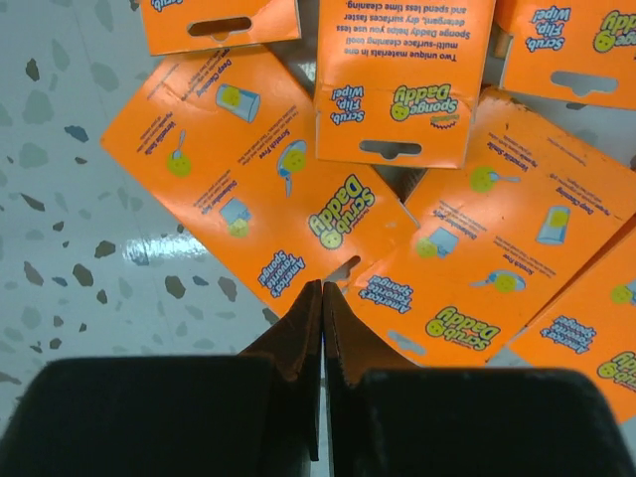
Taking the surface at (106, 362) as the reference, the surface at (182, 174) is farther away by 17.7 cm.
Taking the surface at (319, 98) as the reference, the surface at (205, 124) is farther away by 2.9 cm.
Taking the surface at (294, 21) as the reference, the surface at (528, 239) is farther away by 5.1 cm.
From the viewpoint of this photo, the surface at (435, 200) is 20.8 cm away.
